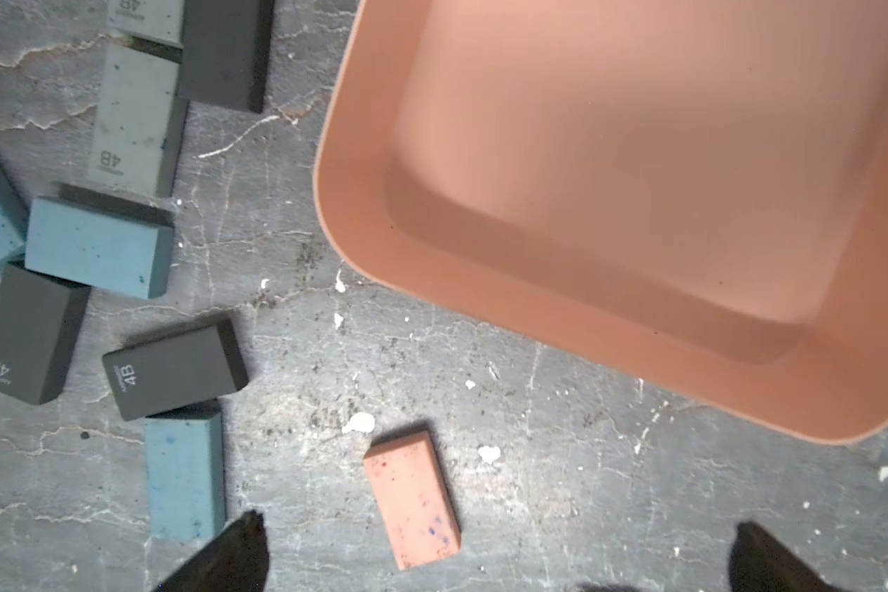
If this picture were projected onto a translucent screen, which side would the blue eraser at pixel (100, 249) be on for someone watching from behind it: right or left?
right

In a coordinate system for this image where y increases upward, would the blue eraser at pixel (100, 249) get a higher y value than the teal eraser at pixel (184, 436)?
yes

